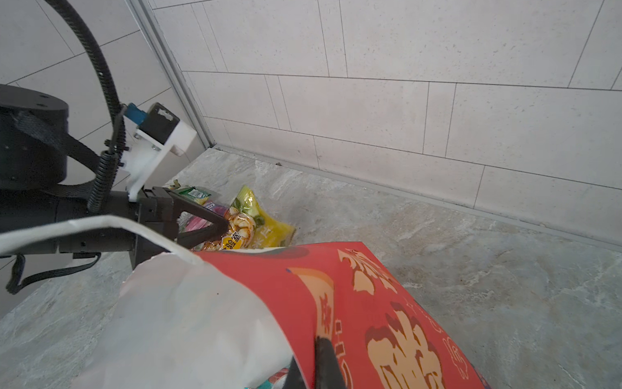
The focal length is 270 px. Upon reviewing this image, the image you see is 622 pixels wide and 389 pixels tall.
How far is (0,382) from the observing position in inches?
17.37

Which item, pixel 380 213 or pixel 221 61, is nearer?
pixel 380 213

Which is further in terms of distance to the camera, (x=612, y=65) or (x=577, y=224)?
(x=577, y=224)

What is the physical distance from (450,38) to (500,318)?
350 millimetres

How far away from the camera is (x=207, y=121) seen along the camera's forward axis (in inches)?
32.93

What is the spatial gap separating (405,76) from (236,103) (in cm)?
44.0

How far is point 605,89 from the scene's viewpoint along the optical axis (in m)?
0.312

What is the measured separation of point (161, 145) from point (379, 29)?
33.8 centimetres

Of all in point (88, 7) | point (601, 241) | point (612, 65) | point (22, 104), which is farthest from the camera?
point (88, 7)

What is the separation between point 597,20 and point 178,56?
0.784 meters

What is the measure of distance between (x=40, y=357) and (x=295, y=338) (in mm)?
623

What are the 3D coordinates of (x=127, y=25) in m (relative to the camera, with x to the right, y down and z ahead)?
(-0.429, -0.371, 0.653)

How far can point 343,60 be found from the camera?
0.472 meters

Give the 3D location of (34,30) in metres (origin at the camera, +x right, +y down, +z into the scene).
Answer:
(-0.532, -0.298, 0.539)

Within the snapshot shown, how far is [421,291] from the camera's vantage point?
396 mm

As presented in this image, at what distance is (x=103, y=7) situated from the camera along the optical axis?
2.004 feet

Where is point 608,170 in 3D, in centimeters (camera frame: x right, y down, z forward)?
(39.1, -3.0, 35.6)

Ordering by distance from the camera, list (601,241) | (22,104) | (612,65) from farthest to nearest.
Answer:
1. (601,241)
2. (612,65)
3. (22,104)

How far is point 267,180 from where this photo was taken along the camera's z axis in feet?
2.181

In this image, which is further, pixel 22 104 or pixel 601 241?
pixel 601 241

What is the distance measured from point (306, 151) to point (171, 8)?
41.9 cm

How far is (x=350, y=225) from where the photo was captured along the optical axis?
509 mm

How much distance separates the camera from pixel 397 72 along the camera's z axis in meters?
0.433
